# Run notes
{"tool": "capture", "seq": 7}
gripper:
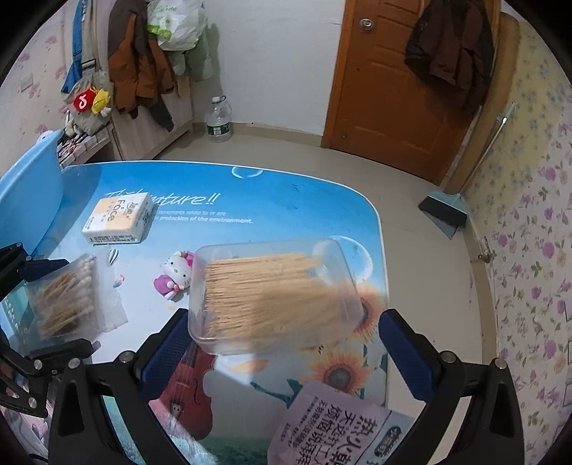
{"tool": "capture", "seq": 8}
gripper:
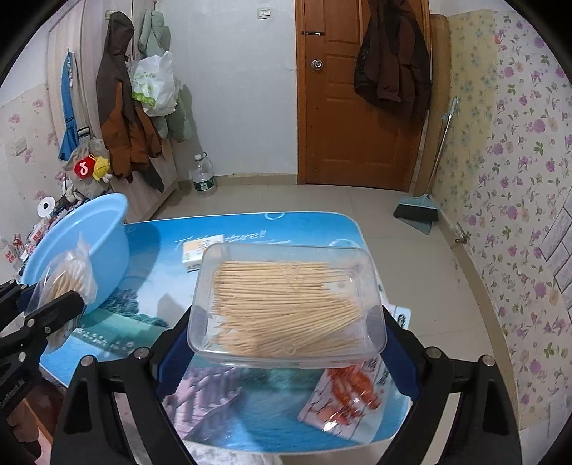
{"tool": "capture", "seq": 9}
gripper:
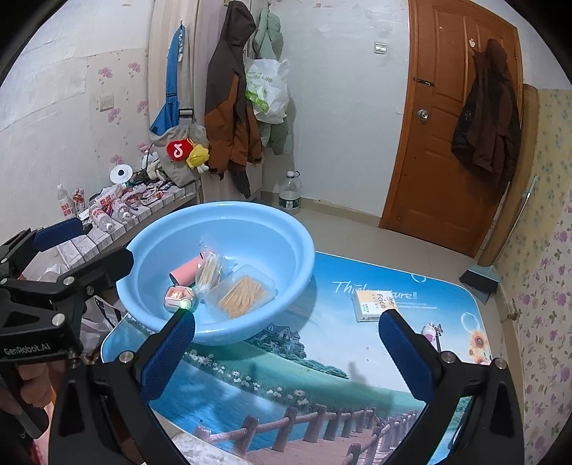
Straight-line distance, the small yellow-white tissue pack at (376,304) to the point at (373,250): 115.7 cm.
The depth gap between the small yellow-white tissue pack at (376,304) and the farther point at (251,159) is 86.0 cm.
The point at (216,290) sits 28.3 cm from the camera.
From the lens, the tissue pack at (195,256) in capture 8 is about 28.4 cm away.
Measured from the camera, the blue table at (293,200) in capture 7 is 20.4 cm away.
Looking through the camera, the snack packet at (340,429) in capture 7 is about 8.2 cm away.
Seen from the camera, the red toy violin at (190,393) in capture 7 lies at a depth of 9.7 cm.
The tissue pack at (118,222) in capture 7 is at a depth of 14.3 cm.
